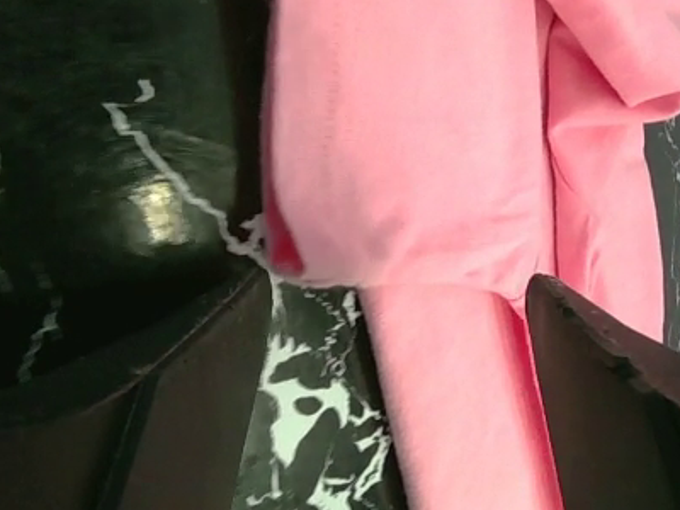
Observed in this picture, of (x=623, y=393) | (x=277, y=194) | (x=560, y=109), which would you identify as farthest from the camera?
(x=560, y=109)

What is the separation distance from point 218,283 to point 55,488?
84mm

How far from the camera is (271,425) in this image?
0.544 ft

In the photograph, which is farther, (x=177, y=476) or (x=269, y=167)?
(x=269, y=167)

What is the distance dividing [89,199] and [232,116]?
0.037m

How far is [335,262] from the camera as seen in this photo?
158mm

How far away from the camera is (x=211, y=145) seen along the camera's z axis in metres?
0.145

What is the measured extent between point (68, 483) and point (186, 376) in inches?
1.21

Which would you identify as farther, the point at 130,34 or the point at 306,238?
the point at 306,238

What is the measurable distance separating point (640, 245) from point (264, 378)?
235 mm

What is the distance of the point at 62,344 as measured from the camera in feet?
0.413

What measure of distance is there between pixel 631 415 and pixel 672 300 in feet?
1.227

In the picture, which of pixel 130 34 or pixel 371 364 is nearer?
pixel 130 34

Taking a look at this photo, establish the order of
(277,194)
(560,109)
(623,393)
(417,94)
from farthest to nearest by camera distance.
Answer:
(560,109) > (417,94) > (277,194) > (623,393)

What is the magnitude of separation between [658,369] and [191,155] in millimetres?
99

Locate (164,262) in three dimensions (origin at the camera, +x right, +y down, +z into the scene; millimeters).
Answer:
(-36, 1, 140)

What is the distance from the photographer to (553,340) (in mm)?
123

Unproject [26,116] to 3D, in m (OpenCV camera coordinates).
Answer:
(-0.054, -0.024, 0.117)

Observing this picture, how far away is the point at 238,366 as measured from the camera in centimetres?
13.1

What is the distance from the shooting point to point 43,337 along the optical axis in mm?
123

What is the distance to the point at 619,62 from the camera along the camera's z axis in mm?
216

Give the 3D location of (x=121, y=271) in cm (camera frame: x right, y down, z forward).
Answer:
(-4.2, 0.3, 13.3)

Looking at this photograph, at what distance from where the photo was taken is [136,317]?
0.137 meters
